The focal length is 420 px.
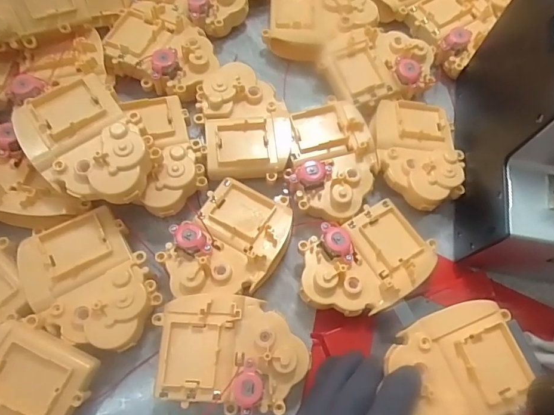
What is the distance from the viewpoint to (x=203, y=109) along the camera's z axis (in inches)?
13.61

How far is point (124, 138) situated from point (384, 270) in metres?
0.203

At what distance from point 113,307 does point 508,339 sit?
253 millimetres

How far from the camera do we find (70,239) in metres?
0.301

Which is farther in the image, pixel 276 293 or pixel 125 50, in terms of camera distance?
pixel 125 50

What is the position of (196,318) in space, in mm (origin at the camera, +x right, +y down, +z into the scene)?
(-53, 74, 283)

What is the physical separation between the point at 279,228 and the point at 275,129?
84 millimetres

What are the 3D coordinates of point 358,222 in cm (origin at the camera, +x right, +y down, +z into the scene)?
(6.2, 1.1, 31.8)

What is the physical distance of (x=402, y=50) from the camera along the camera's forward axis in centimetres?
37.2

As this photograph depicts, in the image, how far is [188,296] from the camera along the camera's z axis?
11.30 inches

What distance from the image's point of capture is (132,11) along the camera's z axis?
0.380m

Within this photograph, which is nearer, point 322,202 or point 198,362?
point 198,362

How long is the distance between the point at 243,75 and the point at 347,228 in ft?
0.507

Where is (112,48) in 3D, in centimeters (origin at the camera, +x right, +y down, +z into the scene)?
(-13.7, -13.3, 36.0)

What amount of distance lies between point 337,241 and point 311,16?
0.713ft

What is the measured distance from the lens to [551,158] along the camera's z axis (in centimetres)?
28.2

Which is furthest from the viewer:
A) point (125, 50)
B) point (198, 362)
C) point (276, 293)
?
point (125, 50)

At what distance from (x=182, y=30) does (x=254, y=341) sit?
0.274 m

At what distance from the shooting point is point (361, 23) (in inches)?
15.00

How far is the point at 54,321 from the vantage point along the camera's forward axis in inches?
11.11

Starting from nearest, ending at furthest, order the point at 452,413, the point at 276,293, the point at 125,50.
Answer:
the point at 452,413, the point at 276,293, the point at 125,50

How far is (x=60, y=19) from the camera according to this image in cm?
34.2

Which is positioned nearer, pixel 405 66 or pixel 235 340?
pixel 235 340
